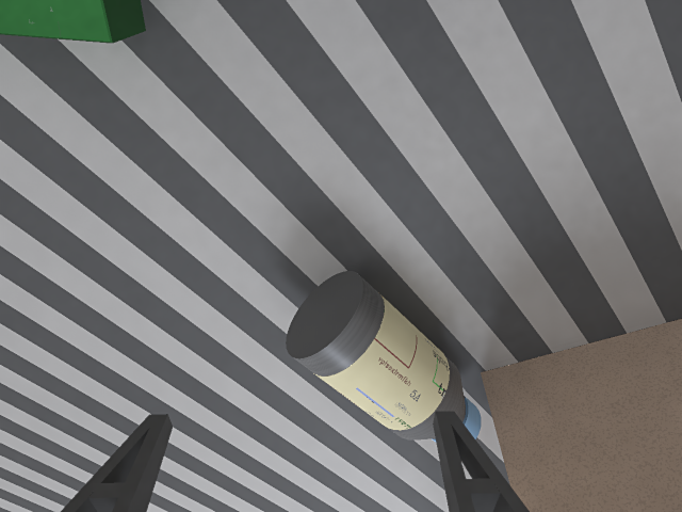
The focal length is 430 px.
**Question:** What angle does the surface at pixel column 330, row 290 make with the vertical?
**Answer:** 0 deg

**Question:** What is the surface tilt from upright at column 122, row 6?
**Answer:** 0 deg

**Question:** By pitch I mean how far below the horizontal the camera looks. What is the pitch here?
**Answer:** 54 deg

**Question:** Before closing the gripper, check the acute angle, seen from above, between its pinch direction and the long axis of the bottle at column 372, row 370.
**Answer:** 49 deg

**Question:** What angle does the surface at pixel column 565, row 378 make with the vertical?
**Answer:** 0 deg

